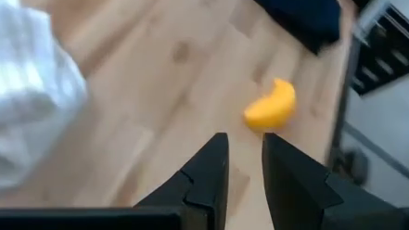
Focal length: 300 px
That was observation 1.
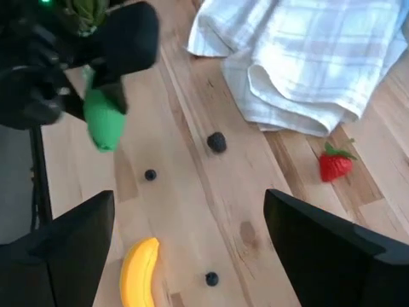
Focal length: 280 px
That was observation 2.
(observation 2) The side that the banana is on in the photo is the left.
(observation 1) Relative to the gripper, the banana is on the right.
